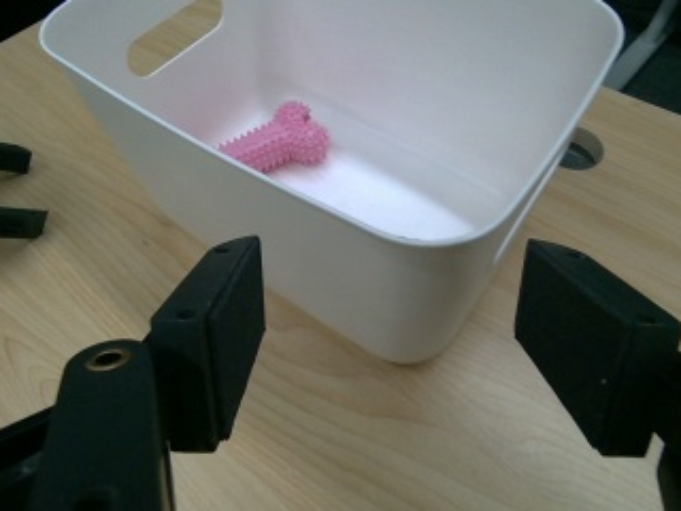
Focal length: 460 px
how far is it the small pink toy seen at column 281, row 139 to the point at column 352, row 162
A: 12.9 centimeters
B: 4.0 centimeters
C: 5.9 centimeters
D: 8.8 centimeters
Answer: C: 5.9 centimeters
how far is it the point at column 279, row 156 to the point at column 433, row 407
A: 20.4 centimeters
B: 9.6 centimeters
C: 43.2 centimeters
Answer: A: 20.4 centimeters
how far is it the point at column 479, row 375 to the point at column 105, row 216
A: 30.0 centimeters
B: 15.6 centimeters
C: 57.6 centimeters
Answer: A: 30.0 centimeters
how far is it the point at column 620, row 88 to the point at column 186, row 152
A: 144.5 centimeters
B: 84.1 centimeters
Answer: A: 144.5 centimeters
